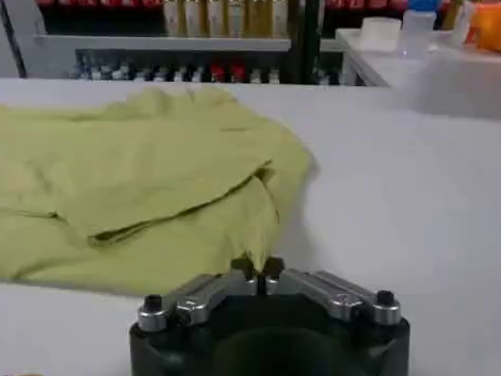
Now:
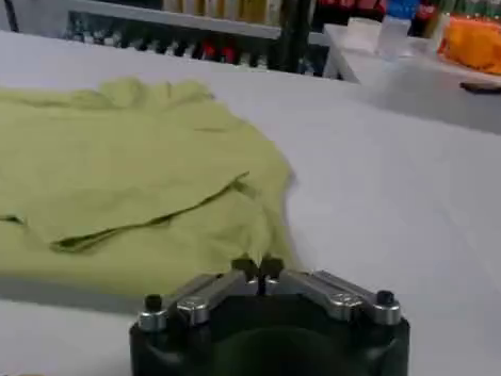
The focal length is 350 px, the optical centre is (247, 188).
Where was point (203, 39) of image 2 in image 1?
[210, 61]
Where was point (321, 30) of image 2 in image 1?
[333, 36]
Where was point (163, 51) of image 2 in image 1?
[171, 78]
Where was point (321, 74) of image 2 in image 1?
[338, 82]
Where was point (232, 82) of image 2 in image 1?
[248, 103]
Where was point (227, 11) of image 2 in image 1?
[232, 29]
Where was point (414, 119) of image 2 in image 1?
[463, 121]
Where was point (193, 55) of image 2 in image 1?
[202, 79]
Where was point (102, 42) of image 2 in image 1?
[110, 76]
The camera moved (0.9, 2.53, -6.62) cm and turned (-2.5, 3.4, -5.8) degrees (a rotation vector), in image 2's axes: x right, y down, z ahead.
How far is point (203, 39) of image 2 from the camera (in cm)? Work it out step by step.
Same point in image 1: (210, 61)
Lens distortion: small
With the camera's turn undone = (210, 61) rotated by (2.5, -3.4, 5.8) degrees = (202, 38)
Disparity in x = 202 - 203 = -1 px, too small to triangulate
Estimated depth ≈ 139.4 cm
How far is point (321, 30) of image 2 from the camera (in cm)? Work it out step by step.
Same point in image 1: (333, 36)
Lens distortion: small
With the camera's turn undone = (333, 36) rotated by (2.5, -3.4, 5.8) degrees = (328, 28)
Disparity in x = 328 - 321 = 7 px, too small to triangulate
Estimated depth ≈ 119.6 cm
